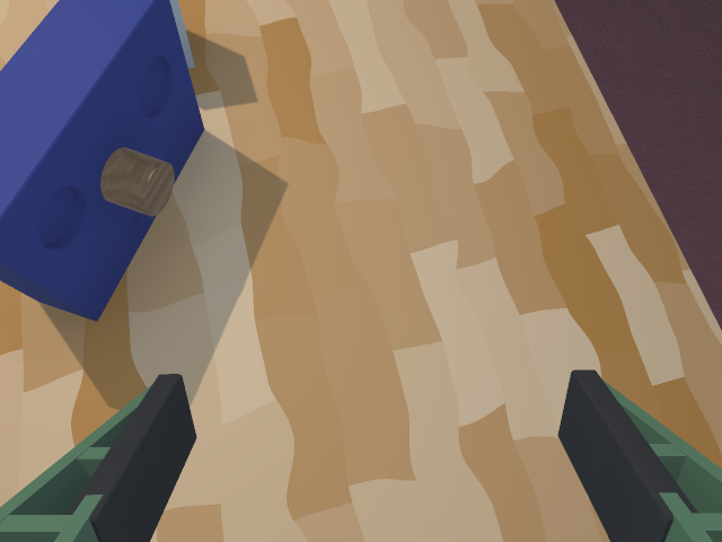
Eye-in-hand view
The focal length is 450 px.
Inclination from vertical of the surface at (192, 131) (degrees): 0
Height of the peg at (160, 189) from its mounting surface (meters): 0.018
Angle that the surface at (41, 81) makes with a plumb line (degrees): 90
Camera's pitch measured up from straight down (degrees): 22
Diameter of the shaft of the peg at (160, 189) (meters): 0.023
